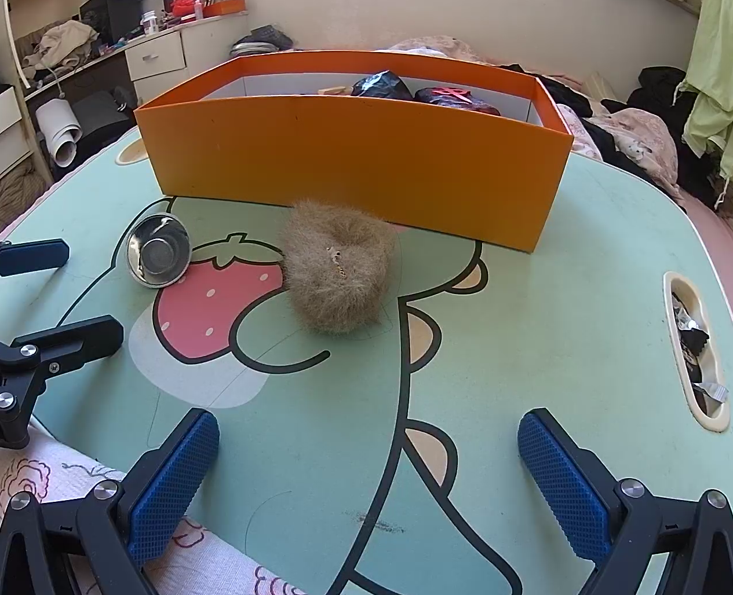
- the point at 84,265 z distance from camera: 17.0 centimetres.
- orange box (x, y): 357,166
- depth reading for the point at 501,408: 11.7 centimetres.
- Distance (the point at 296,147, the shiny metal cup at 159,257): 8.6 centimetres.
